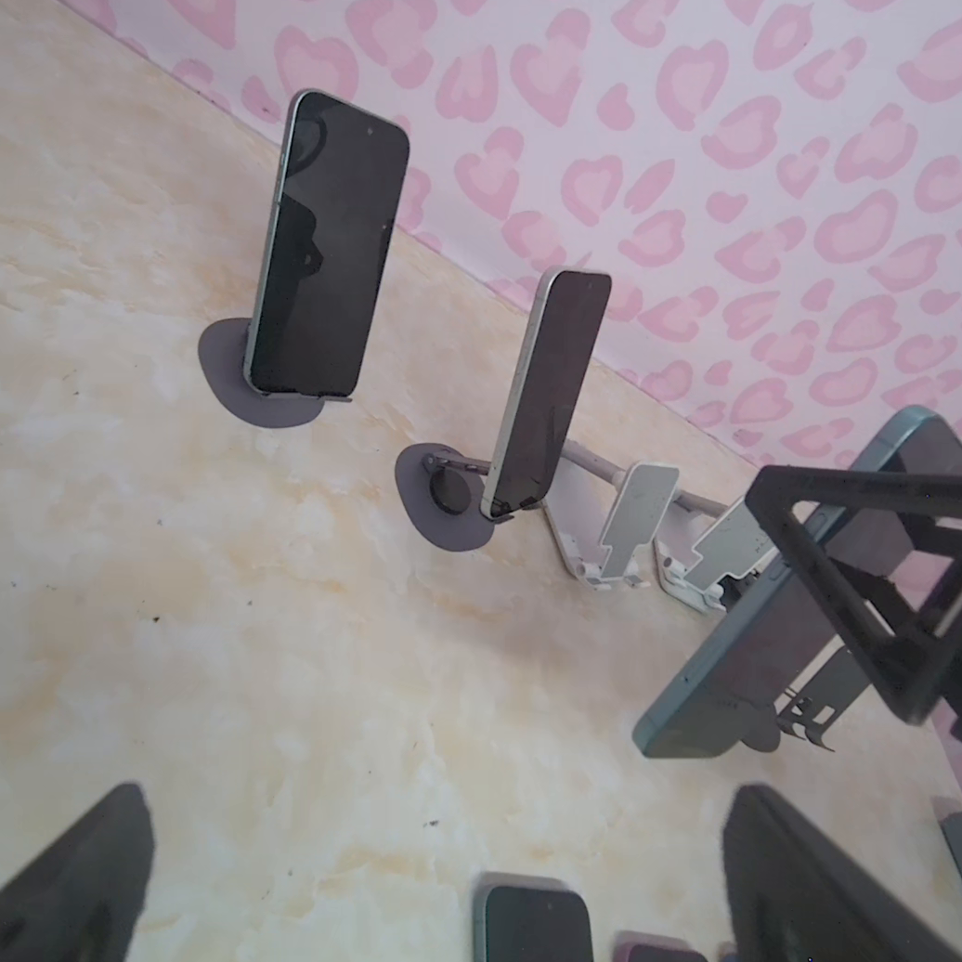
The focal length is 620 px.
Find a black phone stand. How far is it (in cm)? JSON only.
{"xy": [437, 478], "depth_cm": 44.9}
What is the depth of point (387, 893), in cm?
29.2
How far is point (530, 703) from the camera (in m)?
0.400
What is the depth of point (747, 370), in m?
0.739
